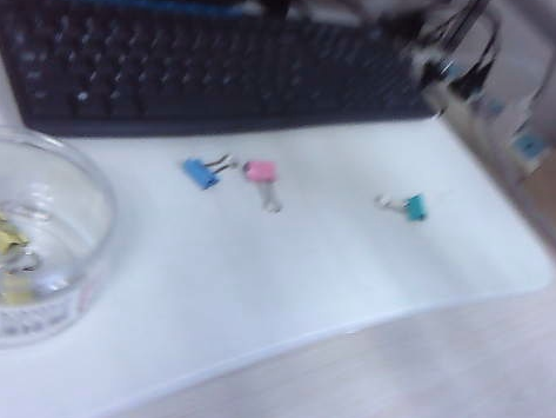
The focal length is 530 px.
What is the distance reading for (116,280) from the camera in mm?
340

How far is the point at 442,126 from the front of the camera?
0.651m

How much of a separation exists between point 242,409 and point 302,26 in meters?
0.407

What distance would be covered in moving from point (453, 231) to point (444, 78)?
0.351 metres

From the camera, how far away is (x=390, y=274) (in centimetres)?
44.5

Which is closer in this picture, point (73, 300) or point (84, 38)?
point (73, 300)

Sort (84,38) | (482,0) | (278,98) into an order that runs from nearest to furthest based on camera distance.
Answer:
1. (84,38)
2. (278,98)
3. (482,0)

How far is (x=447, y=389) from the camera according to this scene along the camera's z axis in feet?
1.508

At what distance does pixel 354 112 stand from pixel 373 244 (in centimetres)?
16.0

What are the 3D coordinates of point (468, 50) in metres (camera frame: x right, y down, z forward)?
(0.297, -0.247, 0.833)

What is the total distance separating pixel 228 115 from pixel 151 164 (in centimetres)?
8.6

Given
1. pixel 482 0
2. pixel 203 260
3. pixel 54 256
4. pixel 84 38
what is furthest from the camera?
pixel 482 0

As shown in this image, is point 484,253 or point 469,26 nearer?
point 484,253

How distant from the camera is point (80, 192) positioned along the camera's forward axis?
0.369 metres

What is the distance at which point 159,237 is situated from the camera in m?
0.374

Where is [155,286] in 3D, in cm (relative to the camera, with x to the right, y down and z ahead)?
(-7.9, 5.0, 34.8)

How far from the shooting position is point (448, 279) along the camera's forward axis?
1.540ft

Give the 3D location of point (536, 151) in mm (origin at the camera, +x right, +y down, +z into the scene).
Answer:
(371, -83, 755)

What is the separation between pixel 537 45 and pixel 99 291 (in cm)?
77.6

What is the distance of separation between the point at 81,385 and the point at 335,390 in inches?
7.94

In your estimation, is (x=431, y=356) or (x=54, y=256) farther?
(x=431, y=356)

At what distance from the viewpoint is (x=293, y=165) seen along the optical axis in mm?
485

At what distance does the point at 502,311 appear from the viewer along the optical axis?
0.558m
